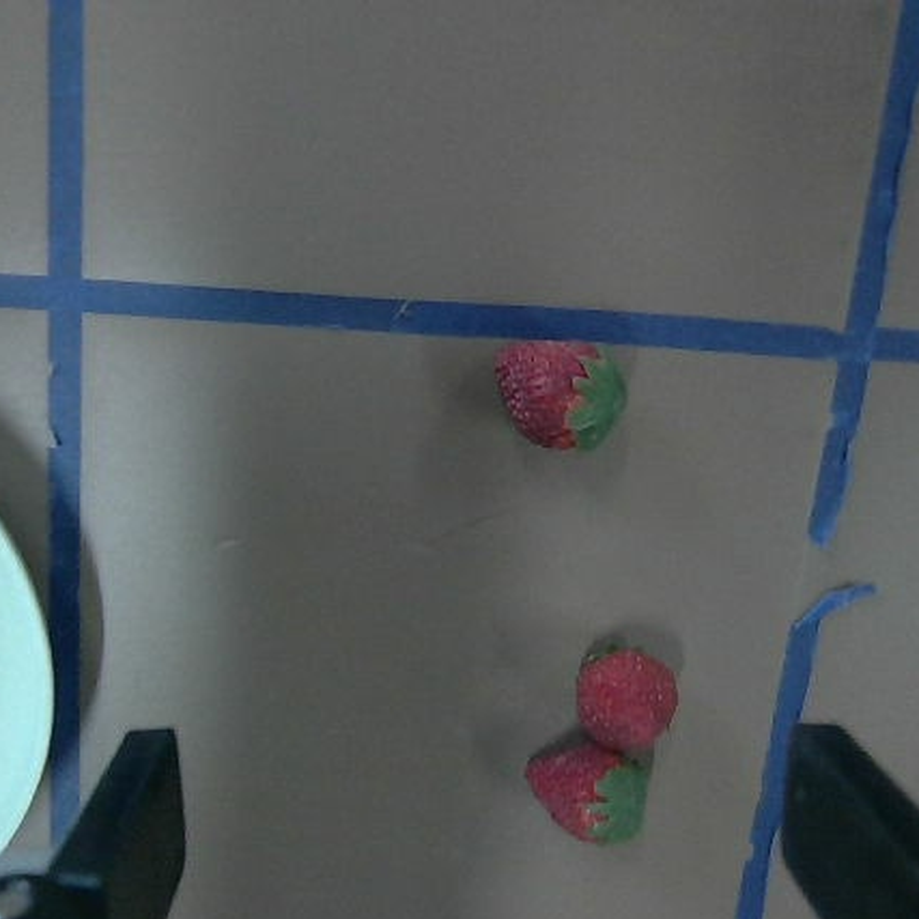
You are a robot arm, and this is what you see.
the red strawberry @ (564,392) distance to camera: 10.8 inches
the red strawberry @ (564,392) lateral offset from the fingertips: 1.1 inches right
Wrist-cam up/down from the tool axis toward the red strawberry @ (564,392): Up
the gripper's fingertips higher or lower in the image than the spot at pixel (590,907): Higher
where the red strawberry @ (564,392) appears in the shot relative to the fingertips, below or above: Above
